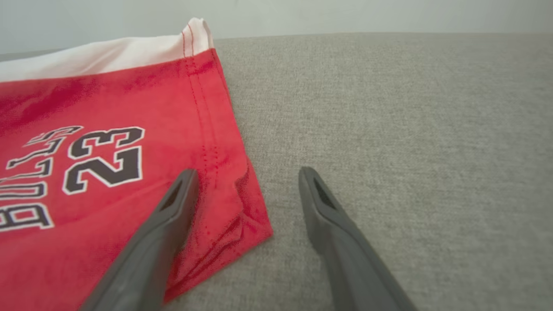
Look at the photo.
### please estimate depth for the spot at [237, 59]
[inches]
About 8 in.

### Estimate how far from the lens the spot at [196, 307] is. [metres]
Roughly 0.08 m from the viewpoint.

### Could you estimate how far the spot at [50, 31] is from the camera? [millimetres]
Approximately 414 mm.

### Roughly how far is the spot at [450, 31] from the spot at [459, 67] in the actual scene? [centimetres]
That's roughly 25 cm.

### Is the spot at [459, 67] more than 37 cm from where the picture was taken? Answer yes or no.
no

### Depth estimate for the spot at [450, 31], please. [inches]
That's 14 in.

